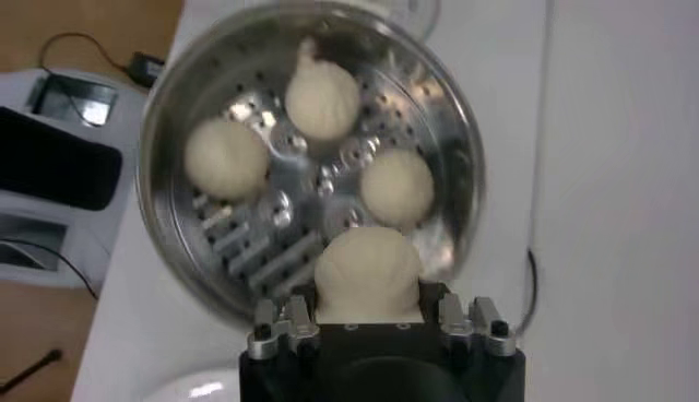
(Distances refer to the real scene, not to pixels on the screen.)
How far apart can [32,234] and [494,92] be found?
1111 millimetres

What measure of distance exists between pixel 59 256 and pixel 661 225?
1292 millimetres

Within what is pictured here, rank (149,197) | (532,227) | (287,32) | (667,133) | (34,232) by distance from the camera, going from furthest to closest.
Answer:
(34,232)
(667,133)
(532,227)
(287,32)
(149,197)

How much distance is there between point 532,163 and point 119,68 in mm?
1305

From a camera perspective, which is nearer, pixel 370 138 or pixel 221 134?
pixel 221 134

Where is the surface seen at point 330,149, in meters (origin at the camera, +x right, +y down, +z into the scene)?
(-0.023, -0.060, 0.371)

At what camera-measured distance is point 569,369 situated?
528mm

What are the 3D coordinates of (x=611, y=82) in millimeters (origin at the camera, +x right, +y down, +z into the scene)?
(460, -222, 634)

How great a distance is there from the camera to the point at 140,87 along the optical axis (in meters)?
1.211

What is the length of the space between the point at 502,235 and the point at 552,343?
173 mm

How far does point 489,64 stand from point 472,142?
0.346 m

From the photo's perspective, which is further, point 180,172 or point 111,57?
point 111,57

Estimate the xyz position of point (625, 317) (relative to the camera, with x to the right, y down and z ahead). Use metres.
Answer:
(0.432, 0.174, 0.565)

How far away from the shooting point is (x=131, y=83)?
120.6cm

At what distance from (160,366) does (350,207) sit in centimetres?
32.4

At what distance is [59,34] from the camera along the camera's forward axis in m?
1.187

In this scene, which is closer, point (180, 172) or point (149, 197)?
point (149, 197)

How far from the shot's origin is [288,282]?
0.354m

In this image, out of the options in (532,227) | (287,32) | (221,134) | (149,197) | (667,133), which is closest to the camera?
(149,197)

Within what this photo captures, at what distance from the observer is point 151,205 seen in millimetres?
277

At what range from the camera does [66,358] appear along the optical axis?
1053 millimetres

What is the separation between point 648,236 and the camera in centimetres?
59.7

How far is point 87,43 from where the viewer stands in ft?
3.929
